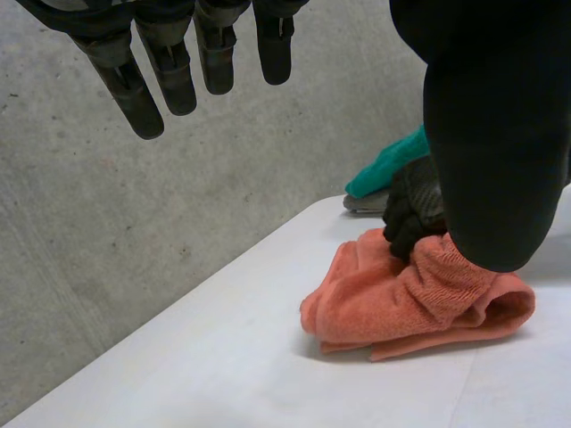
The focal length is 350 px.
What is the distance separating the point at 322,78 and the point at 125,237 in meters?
0.766

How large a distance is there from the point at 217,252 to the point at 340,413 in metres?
0.524

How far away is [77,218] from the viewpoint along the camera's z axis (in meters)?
0.576

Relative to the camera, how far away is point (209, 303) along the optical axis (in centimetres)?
59.9

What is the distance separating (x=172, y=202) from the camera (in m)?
0.698

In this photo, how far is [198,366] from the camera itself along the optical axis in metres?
0.422

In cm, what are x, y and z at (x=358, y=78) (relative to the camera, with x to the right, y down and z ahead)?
(25.2, -48.6, 122.6)

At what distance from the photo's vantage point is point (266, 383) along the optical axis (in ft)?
1.137

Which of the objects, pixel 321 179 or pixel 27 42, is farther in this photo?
pixel 321 179

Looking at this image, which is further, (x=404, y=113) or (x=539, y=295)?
(x=404, y=113)

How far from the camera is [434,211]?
0.314 meters

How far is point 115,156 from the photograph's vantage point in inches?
24.74

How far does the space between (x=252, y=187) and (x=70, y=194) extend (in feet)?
1.274

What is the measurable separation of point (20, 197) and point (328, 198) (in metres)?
0.691

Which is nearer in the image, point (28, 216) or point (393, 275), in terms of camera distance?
point (393, 275)

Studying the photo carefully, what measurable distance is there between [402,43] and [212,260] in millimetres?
1317

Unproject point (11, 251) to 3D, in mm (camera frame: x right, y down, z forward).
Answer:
(-405, 51, 511)

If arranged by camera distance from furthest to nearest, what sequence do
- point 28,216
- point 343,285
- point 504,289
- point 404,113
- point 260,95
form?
point 404,113 > point 260,95 > point 28,216 > point 343,285 > point 504,289

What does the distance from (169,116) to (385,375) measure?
62.1 centimetres

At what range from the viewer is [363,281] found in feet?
1.085

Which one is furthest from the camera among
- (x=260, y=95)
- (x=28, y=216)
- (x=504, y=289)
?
(x=260, y=95)

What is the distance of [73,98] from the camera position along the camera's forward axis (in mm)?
588

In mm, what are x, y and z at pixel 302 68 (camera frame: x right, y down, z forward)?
(48, -437, 1023)
